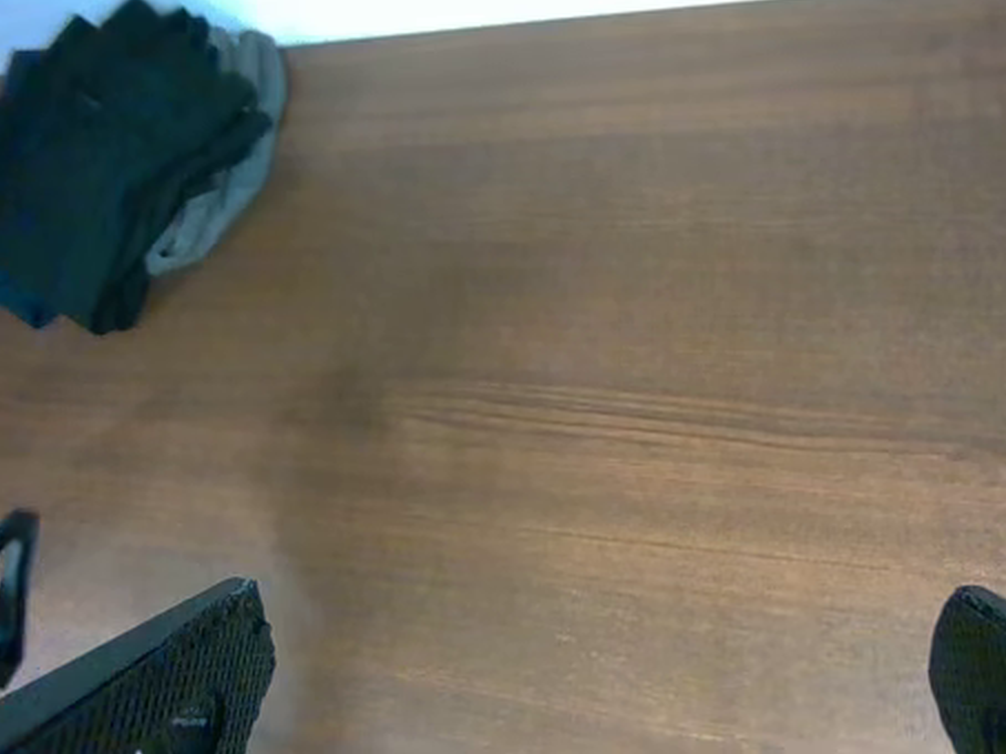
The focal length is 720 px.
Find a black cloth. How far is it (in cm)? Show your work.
Location: (58, 178)
Edges: (2, 270), (191, 15)
Apparent size = sqrt((191 - 2)**2 + (270 - 15)**2) = 317 px
Real size ~ 30.2 cm
Depth = focal length * real size / apparent size = 720 * 30.2 / 317 = 68.6 cm
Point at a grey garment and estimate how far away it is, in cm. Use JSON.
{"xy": [249, 56], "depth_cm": 71.7}
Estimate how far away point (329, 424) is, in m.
0.559
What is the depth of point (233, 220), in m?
0.673
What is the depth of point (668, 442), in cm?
49.4
